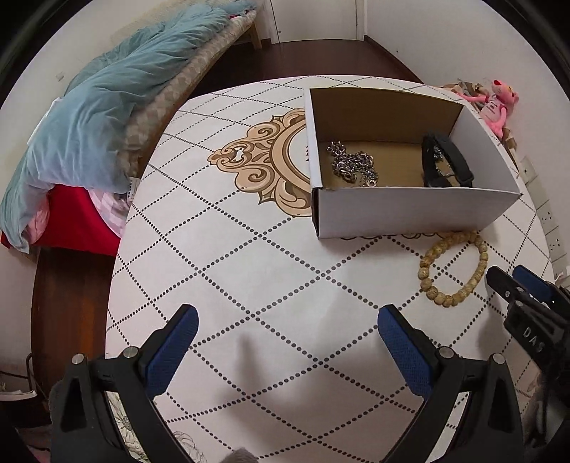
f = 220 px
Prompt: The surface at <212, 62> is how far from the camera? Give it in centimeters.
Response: 65.0 centimeters.

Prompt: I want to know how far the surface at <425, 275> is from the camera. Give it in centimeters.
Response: 15.1 centimeters.

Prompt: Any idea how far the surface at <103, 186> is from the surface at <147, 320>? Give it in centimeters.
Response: 26.5 centimeters.

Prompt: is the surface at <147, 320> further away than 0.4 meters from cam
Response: No.

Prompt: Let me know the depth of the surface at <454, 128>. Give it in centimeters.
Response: 17.0 centimeters.

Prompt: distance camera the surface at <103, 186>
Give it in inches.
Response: 10.5 inches.

